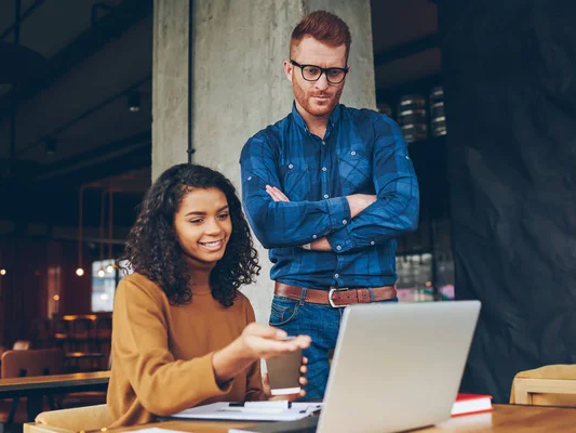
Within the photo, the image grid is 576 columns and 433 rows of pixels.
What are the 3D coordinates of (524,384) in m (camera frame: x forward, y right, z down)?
(2.45, 0.84, 0.60)

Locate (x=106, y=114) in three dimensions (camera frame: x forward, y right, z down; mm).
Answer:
(8895, -2315, -1303)

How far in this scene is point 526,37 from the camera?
10.8ft

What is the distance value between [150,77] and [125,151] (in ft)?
11.1

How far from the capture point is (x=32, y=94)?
790cm

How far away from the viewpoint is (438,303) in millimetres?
1082

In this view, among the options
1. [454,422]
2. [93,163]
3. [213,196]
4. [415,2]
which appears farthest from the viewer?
[93,163]

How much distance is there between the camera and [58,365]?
5302 millimetres

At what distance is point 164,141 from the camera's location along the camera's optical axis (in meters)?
4.05

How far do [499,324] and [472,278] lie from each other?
264 mm

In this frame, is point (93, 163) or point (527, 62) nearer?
point (527, 62)

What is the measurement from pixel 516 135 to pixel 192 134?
172cm

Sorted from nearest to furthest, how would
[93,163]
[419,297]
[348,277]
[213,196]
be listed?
[213,196] < [348,277] < [419,297] < [93,163]

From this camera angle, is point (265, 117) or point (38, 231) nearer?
point (265, 117)

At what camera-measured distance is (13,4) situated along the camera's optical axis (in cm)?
606

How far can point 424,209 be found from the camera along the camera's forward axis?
729cm

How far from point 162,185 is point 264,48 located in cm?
189

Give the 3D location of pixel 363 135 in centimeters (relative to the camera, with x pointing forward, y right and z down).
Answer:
(235, 26, -27)

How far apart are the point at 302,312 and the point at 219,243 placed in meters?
0.48

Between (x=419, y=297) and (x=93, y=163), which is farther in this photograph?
(x=93, y=163)

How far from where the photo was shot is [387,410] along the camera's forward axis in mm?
1072

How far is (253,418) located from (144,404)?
211mm

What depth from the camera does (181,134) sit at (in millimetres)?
3943
